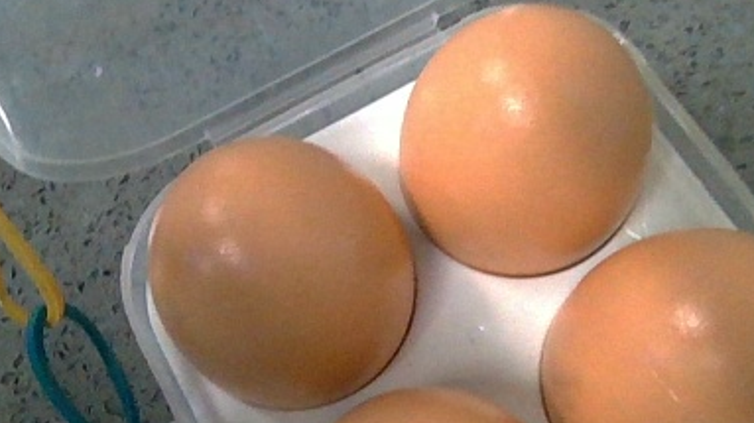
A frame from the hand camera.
| distance camera to the topmost egg located at (528, 120) | 11.6 centimeters |
| the topmost egg located at (528, 120) grasp width | 3.9 centimeters |
